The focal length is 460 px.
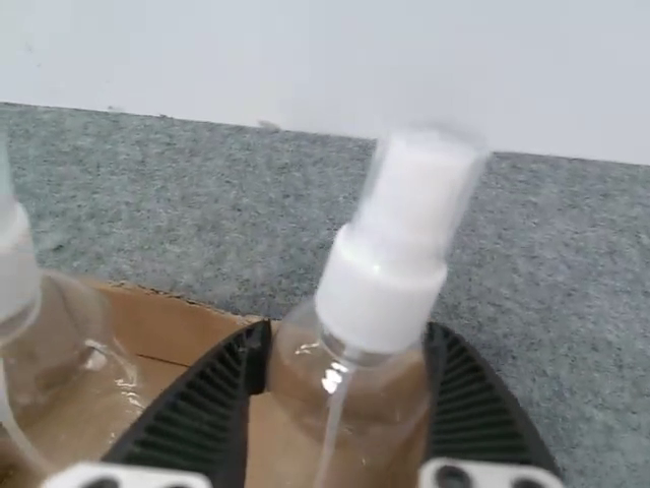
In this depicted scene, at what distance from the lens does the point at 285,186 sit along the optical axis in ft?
0.893

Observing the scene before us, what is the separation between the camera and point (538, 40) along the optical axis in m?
0.273

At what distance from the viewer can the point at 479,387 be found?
9.6 centimetres

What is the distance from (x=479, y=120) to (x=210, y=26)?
0.180 m

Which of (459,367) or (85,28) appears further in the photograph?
(85,28)

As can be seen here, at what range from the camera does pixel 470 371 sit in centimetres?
10.2

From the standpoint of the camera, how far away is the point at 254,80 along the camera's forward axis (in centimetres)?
29.9

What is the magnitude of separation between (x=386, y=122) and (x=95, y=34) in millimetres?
188

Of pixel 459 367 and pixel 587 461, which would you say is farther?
pixel 587 461

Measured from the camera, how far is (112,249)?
0.777 ft

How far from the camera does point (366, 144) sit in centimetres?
29.8

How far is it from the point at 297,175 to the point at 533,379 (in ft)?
0.544

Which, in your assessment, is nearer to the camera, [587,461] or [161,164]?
[587,461]

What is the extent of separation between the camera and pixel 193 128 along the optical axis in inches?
11.82

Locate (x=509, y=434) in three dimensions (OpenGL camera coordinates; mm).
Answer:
(34, -35, -83)

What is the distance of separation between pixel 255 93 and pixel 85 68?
0.106m

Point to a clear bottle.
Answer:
[381, 295]

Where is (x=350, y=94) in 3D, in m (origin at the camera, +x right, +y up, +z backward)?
(0.020, 0.095, -0.302)
